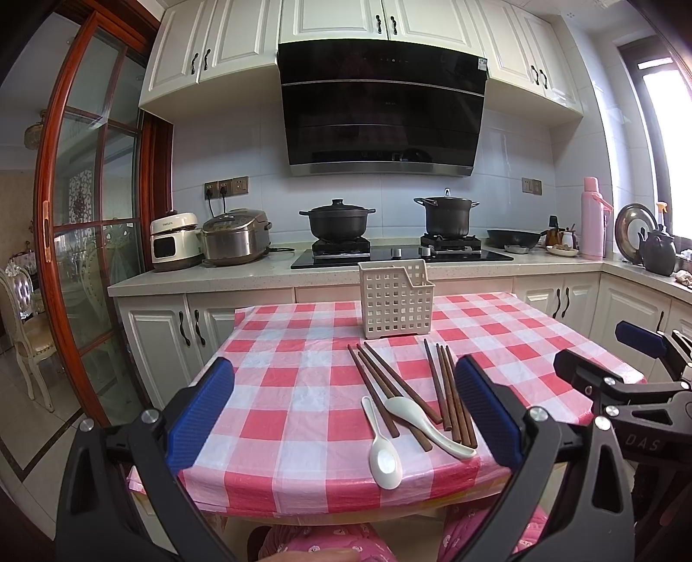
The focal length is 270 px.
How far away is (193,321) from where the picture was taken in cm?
80.1

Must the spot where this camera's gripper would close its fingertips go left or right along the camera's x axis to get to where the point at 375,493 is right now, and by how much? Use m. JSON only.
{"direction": "right", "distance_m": 0.032}

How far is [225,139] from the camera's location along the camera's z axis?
1.175m

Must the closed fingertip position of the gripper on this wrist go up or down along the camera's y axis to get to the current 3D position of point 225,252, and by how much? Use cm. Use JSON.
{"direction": "up", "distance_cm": 15.6}

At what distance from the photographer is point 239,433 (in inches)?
11.15

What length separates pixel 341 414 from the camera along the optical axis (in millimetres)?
324

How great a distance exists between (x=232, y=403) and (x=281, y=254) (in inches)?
35.52

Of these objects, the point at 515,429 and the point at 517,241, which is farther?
the point at 517,241

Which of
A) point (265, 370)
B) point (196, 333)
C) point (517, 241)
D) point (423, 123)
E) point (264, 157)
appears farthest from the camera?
point (264, 157)

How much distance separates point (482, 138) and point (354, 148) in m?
0.782

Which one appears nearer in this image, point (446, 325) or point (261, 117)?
point (446, 325)

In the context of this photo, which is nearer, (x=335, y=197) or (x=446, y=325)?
(x=446, y=325)

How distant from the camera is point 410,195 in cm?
129.0

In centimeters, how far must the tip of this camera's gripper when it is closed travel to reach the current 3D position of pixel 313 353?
37.7

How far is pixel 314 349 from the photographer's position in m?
0.507

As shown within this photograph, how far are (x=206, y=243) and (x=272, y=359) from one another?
68.8 centimetres

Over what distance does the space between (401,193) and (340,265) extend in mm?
670

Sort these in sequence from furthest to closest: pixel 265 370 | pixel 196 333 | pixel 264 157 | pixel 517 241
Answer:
pixel 264 157, pixel 517 241, pixel 196 333, pixel 265 370

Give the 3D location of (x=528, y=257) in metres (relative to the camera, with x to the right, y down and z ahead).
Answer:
(0.754, -0.113, 0.908)

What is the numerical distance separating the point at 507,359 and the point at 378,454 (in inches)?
12.23

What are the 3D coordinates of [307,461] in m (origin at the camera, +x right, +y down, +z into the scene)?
(-0.041, 0.195, 0.246)

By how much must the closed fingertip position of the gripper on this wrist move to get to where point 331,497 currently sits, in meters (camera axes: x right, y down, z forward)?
(-0.014, 0.185, 0.080)

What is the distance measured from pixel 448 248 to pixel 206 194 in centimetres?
123.1

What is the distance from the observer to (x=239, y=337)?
1.875 ft

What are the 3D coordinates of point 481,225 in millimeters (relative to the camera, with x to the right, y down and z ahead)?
(767, -332, 1336)

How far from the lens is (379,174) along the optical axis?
125.8cm

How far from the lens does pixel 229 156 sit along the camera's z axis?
3.939ft
